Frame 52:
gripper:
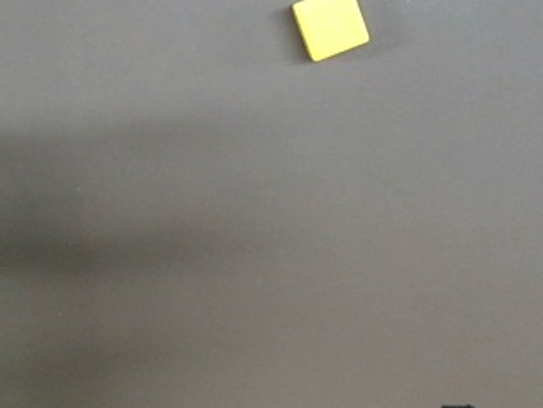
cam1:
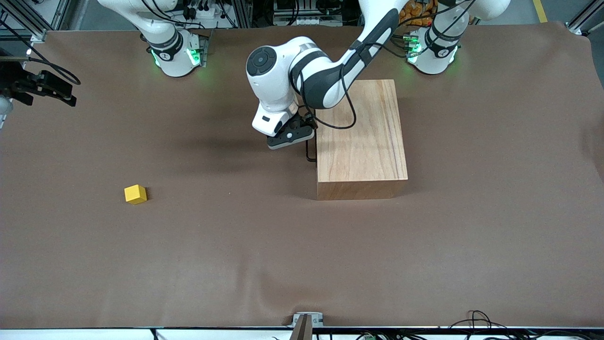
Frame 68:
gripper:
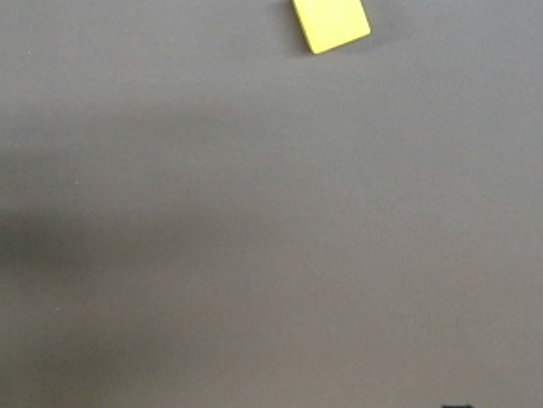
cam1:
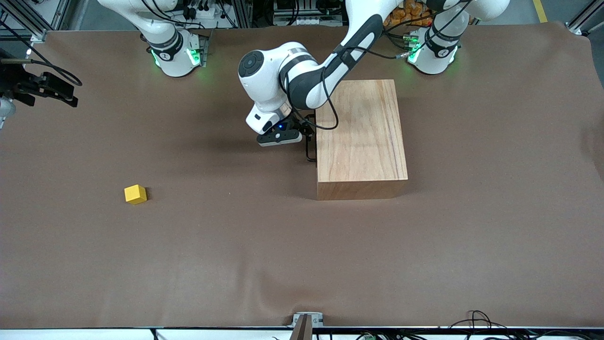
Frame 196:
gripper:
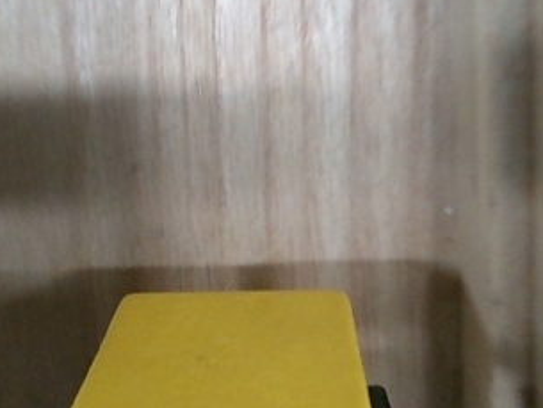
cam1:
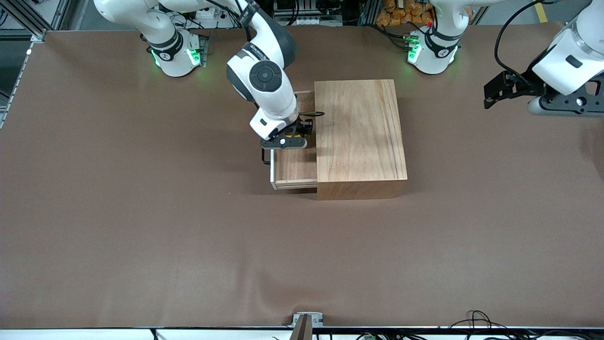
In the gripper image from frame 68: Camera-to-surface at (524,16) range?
58.8 cm
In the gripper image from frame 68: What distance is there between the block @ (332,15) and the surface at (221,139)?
15.2 cm
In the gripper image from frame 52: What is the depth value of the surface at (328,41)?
55.5 cm
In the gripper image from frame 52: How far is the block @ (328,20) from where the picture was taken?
55.1 cm
